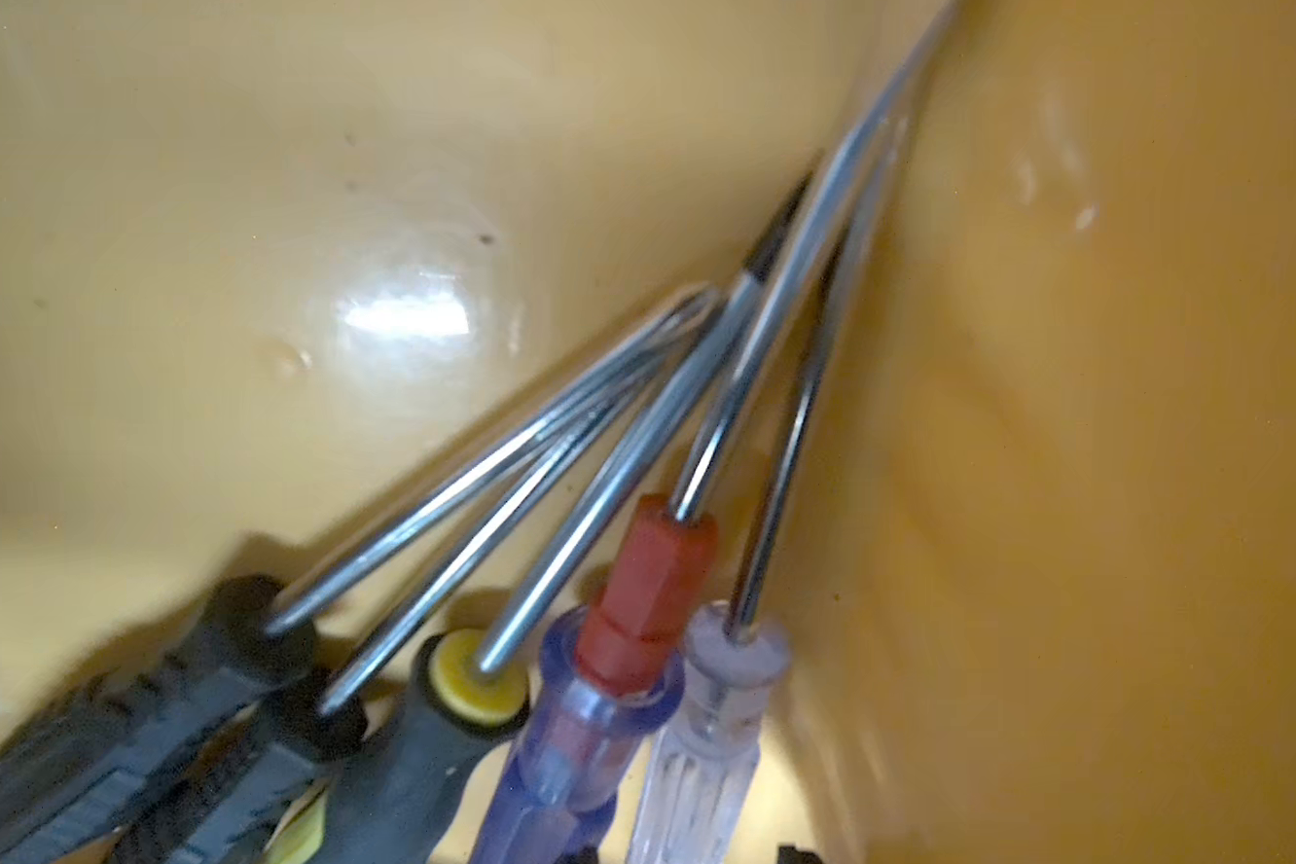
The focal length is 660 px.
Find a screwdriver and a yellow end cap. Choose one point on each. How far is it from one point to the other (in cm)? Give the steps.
Screwdriver: pixel (111, 741), depth ≈ 9.5 cm
Yellow end cap: pixel (487, 702), depth ≈ 9.4 cm
Offset in the image plane ≈ 5.5 cm
Depth offset = 9.5 - 9.4 = 0.1 cm
Total distance = √(offset in the image plane² + depth offset²) = √(5.5² + 0.1²) = 5.5 cm
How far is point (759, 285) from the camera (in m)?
0.078
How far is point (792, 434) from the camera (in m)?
0.087
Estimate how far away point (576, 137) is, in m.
0.073
